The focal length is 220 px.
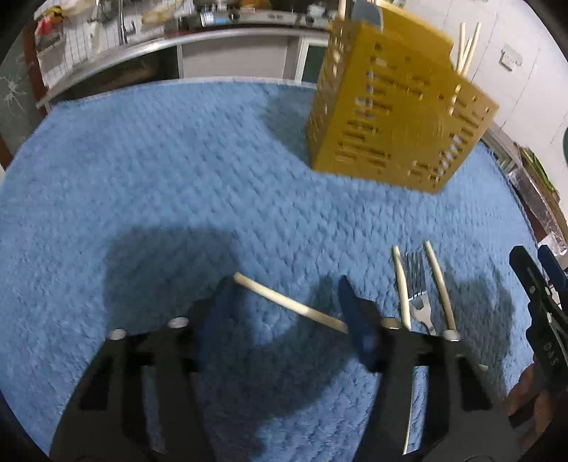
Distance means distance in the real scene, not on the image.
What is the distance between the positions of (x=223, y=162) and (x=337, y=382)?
0.18 meters

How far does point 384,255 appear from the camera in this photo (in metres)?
0.15

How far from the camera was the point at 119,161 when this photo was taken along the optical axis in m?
0.16

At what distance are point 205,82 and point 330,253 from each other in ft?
0.97

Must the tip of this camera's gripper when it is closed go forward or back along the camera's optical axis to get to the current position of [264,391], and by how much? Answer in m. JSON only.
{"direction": "back", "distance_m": 0.036}

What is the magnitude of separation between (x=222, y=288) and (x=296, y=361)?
0.06 m

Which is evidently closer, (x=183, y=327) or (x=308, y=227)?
(x=183, y=327)

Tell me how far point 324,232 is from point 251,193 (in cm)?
6.1

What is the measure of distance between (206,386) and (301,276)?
89mm

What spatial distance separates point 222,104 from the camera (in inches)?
8.96

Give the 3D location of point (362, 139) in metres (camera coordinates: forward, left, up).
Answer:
(0.155, -0.062, 0.068)

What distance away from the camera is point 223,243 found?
13.8 cm

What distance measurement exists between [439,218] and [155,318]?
0.839ft

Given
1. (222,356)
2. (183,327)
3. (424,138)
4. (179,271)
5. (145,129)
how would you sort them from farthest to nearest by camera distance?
1. (145,129)
2. (424,138)
3. (179,271)
4. (222,356)
5. (183,327)

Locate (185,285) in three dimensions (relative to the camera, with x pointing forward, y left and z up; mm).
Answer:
(119, 59, -35)

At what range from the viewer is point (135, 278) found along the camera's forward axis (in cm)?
11.4

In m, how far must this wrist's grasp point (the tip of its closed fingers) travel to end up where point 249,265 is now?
0.02

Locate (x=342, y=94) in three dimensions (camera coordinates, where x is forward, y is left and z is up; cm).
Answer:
(12.4, -3.9, 8.8)

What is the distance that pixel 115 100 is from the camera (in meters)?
0.23

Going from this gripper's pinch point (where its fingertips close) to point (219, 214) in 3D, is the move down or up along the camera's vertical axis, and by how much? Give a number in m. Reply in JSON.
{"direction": "up", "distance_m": 0.044}

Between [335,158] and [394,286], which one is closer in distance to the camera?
[394,286]

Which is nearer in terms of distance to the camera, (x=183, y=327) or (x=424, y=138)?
(x=183, y=327)

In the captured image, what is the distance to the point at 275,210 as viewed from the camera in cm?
15.8

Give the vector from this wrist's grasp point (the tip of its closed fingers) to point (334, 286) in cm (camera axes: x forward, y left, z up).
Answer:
(0.3, -3.2, -0.3)

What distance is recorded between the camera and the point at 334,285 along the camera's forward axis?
0.13m

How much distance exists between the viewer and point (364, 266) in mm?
144

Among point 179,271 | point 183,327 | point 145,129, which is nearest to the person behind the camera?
point 183,327
